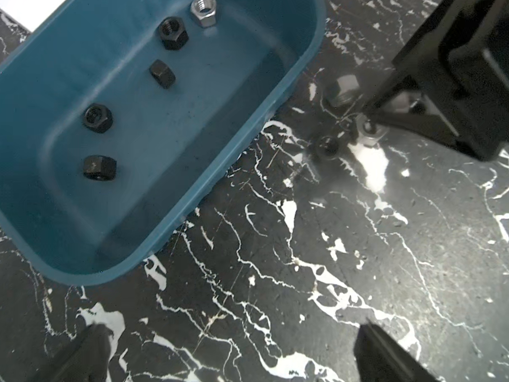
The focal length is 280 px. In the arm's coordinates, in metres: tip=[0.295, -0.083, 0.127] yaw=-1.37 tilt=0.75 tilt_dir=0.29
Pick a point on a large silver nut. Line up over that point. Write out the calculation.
Large silver nut: pixel (342, 92)
Going straight down, the gripper lands at: (248, 297)
Offset right in the image ~ 0.074 m
Offset up in the image ~ 0.140 m
Image right, in the arm's axes = (cos(yaw), sin(yaw)) = (cos(-1.37), sin(-1.37)) = (0.199, -0.980)
Image up, in the arm's axes = (-sin(yaw), cos(yaw)) = (0.980, 0.199)
Move = offset right * image right + offset up * image up = 0.074 * (0.199, -0.980) + 0.140 * (0.980, 0.199) = (0.152, -0.045) m
New position = tip + move = (0.295, -0.083) + (0.152, -0.045) = (0.447, -0.128) m
Length of the move = sqrt(0.152**2 + (-0.045)**2) = 0.159 m
Lined up to begin with (within 0.02 m)? 0.159 >= 0.02, so no
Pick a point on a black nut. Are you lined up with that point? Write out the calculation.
Black nut: pixel (173, 35)
Going straight down, the gripper lands at: (248, 297)
Offset right in the image ~ -0.061 m
Offset up in the image ~ 0.203 m
Image right, in the arm's axes = (cos(yaw), sin(yaw)) = (cos(-1.37), sin(-1.37)) = (0.199, -0.980)
Image up, in the arm's axes = (-sin(yaw), cos(yaw)) = (0.980, 0.199)
Move = offset right * image right + offset up * image up = -0.061 * (0.199, -0.980) + 0.203 * (0.980, 0.199) = (0.187, 0.100) m
New position = tip + move = (0.295, -0.083) + (0.187, 0.100) = (0.482, 0.017) m
Length of the move = sqrt(0.187**2 + 0.100**2) = 0.212 m
Lined up (within 0.02 m)? 0.212 >= 0.02, so no
